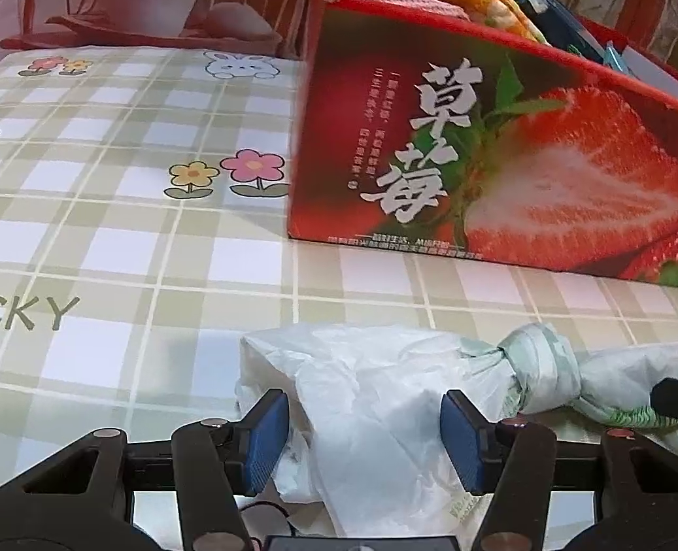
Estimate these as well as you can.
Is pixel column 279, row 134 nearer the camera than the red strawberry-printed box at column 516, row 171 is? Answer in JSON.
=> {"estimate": false}
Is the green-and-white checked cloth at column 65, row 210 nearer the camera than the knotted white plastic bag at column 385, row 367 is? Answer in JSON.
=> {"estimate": false}
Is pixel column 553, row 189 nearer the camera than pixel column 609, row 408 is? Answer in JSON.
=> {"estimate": false}
